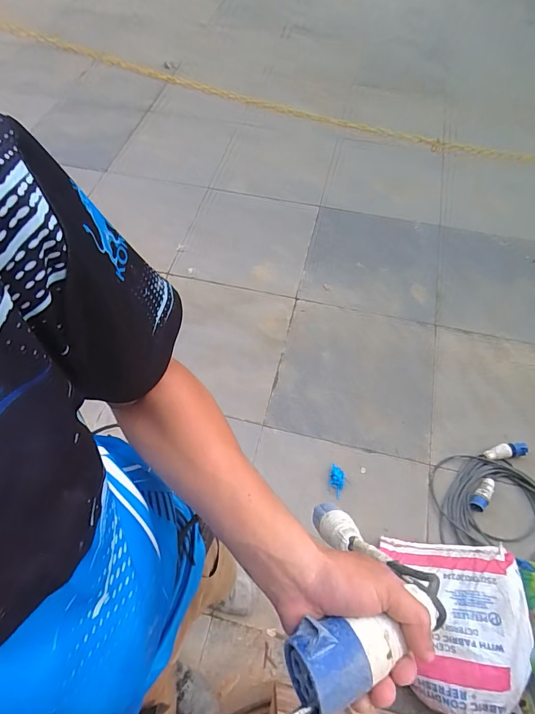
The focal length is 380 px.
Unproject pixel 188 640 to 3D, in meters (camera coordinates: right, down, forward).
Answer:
(-0.218, 0.786, 1.065)

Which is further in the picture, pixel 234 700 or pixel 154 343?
pixel 234 700

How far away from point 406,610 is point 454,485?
3.635 ft

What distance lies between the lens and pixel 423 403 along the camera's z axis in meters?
1.357

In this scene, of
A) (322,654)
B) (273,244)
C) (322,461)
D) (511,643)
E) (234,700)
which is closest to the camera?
(322,654)

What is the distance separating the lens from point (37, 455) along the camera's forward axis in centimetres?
18.2

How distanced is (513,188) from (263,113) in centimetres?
106.9

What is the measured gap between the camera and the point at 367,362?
1.469 meters

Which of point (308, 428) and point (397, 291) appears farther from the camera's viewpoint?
point (397, 291)

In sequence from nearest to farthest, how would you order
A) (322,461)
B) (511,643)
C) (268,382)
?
1. (511,643)
2. (322,461)
3. (268,382)

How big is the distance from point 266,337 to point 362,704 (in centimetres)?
130.3

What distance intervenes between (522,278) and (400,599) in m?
1.687

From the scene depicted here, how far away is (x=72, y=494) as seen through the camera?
0.210 m

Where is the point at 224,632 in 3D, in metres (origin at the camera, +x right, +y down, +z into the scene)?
(-0.120, 0.772, 1.079)

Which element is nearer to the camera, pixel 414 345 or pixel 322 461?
pixel 322 461

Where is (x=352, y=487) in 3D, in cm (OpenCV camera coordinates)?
(27.7, 42.6, 125.6)

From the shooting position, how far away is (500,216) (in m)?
1.539

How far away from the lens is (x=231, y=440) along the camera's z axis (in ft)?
1.168

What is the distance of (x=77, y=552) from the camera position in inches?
8.91

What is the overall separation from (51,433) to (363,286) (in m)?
1.537

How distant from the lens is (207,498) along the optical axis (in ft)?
1.061

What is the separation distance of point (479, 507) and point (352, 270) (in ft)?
3.252

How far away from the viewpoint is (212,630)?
108.2 cm
